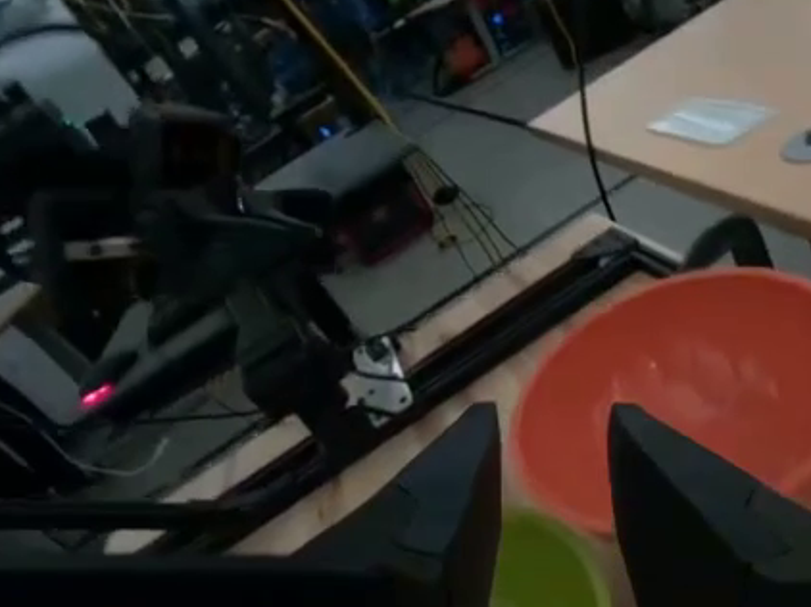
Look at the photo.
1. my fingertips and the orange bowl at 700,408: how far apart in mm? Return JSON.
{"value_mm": 360}
